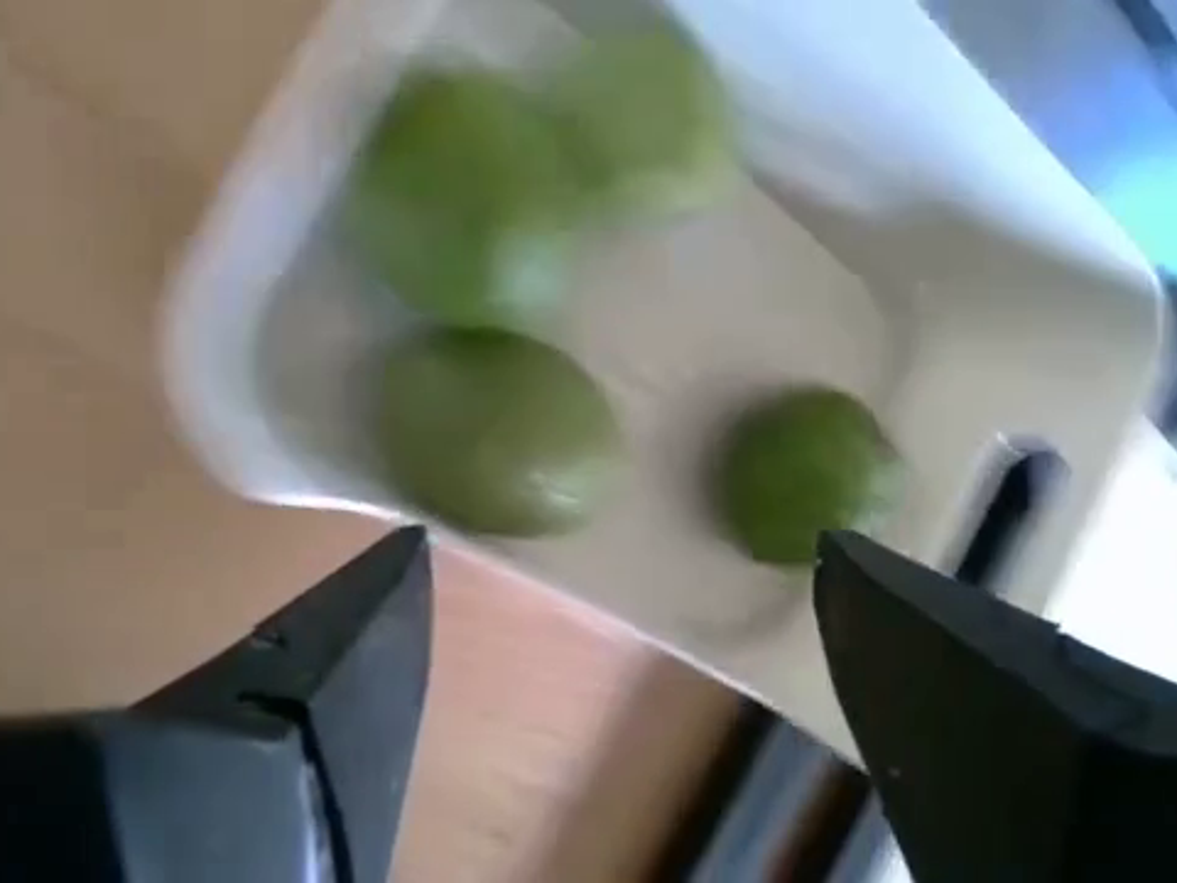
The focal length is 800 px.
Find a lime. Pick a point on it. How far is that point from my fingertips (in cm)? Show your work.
Where the fingertips would meet: at (632, 578), depth ≈ 10.9 cm
Lime: at (498, 425), depth ≈ 17.1 cm
Forward = object depth − fingertip depth = 17.1 − 10.9 = 6.2 cm
Right of the fingertips ≈ -2.3 cm
Down from the fingertips ≈ -2.2 cm
Distance = √(forward² + right² + down²) = √(6.2² + (-2.3)² + (-2.2)²) = 7.0 cm
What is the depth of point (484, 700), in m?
0.22
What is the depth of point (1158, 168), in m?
0.30
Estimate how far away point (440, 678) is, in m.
0.21
